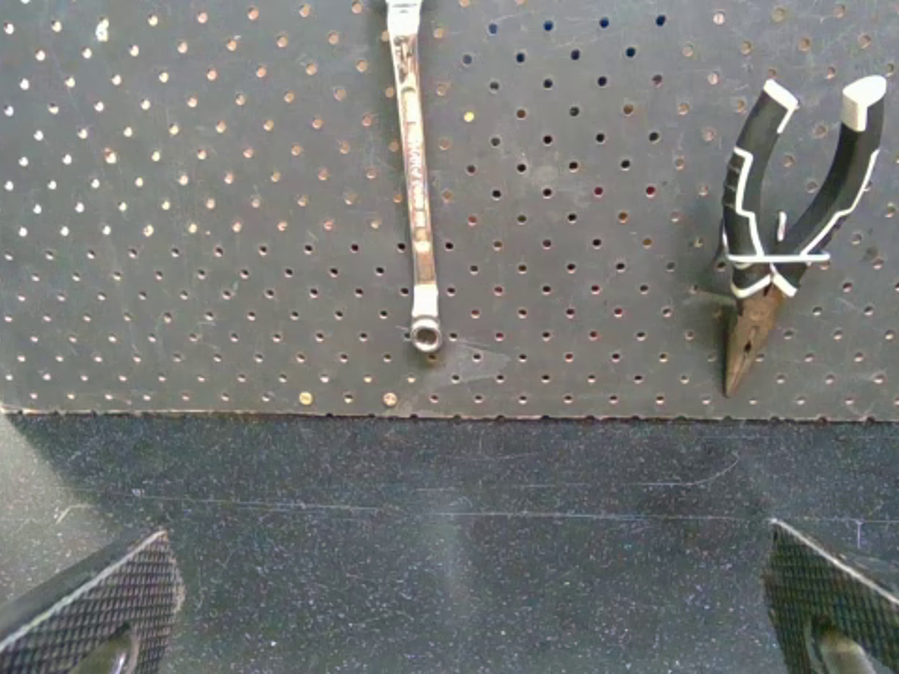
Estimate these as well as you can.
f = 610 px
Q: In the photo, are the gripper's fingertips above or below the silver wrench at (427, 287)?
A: The gripper's fingertips appear below the silver wrench at (427, 287) in the photo.
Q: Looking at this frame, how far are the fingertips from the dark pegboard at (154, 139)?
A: Estimated at 311 mm.
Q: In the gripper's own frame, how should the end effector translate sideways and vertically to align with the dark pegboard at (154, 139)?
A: It's 177 mm left and 25 mm up in the gripper's frame.
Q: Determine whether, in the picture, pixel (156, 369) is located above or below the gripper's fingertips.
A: In the picture, pixel (156, 369) is above the gripper's fingertips.
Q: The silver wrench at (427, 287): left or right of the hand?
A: Left, that's it.
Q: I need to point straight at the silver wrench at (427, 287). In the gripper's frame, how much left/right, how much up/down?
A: The in-plane displacement from the gripper axis to the silver wrench at (427, 287) amounts to 31 mm left and 51 mm down.
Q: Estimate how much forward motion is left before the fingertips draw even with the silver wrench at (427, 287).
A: It's 241 mm.
